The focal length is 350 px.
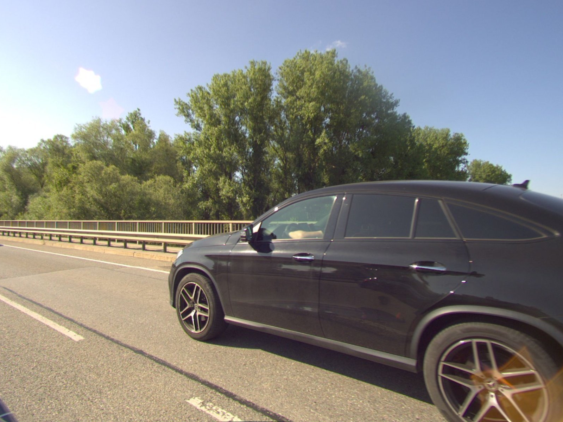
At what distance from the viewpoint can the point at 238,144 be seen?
5814 centimetres

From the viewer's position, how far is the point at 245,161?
57.3m

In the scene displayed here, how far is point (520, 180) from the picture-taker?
2.52 meters

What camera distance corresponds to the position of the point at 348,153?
175 ft

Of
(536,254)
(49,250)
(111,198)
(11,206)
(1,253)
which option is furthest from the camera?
(11,206)

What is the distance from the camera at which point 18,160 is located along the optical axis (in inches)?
2127

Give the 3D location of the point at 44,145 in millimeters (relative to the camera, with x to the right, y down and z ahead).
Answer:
(-36752, -9911, 51729)

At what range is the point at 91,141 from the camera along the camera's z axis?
38.2 metres

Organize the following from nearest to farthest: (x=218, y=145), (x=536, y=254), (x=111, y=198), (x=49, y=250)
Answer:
1. (x=536, y=254)
2. (x=49, y=250)
3. (x=111, y=198)
4. (x=218, y=145)

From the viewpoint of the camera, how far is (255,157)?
59955 millimetres

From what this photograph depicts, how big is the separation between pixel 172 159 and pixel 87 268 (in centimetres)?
3751

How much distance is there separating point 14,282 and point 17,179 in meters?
54.2

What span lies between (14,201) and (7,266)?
51.0 meters

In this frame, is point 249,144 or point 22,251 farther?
point 249,144

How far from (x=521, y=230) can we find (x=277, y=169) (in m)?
77.2

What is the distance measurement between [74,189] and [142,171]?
1659 centimetres

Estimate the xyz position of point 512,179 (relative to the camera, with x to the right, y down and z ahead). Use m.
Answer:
(1.58, -0.21, 2.54)

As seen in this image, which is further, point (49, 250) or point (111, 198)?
point (111, 198)

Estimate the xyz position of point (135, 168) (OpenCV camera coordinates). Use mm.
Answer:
(-17353, -4846, 40510)

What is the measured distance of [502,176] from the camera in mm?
2813

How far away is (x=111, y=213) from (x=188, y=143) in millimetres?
39974

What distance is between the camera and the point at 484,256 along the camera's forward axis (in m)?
2.36

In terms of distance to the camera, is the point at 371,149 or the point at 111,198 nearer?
the point at 111,198
